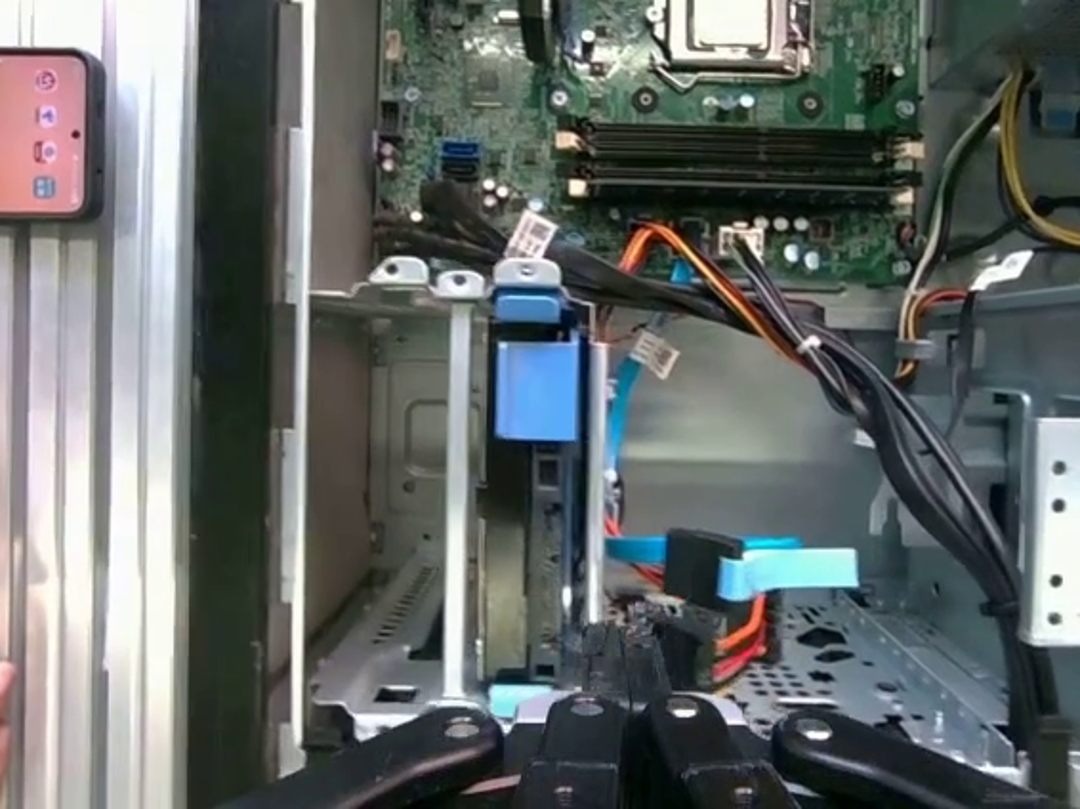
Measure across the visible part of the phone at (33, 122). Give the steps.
Physical size ≈ 7.8 cm
Edges: (33, 48), (33, 218)
Size in pixels = 218 − 48 = 170 px
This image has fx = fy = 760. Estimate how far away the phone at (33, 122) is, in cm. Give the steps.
Depth = focal length × physical size ÷ size in pixels = 760 × 7.8 ÷ 170 = 34.9 cm
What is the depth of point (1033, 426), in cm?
19.9
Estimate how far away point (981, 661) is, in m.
0.282
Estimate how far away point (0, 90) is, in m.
0.343
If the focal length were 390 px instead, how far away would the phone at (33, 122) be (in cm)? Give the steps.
Depth = focal length × physical size ÷ size in pixels = 390 × 7.8 ÷ 170 = 17.9 cm
